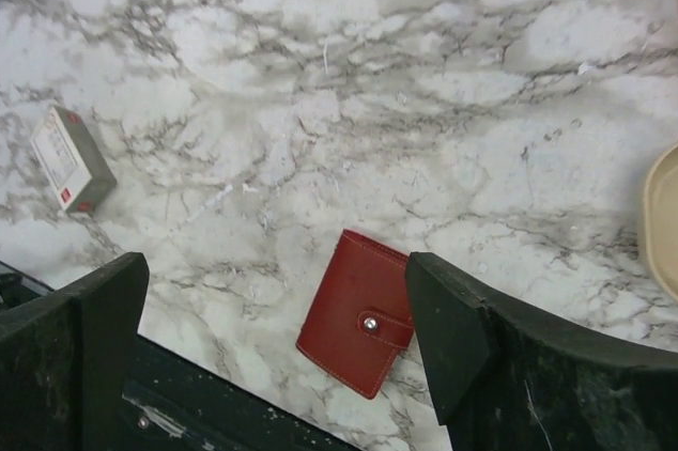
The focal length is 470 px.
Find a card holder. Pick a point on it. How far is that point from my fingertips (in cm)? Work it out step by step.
Where the fingertips would meet: at (277, 262), depth ≈ 14.9 cm
Card holder: at (356, 335), depth ≈ 34.8 cm
Forward = object depth - fingertip depth = 34.8 - 14.9 = 19.9 cm
Right of the fingertips ≈ 5.0 cm
Down from the fingertips ≈ 7.9 cm
Total distance = sqrt(forward^2 + right^2 + down^2) = sqrt(19.9^2 + 5.0^2 + 7.9^2) = 22.0 cm
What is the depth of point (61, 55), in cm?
56.9
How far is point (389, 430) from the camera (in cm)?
35.1
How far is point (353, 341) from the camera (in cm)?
34.9
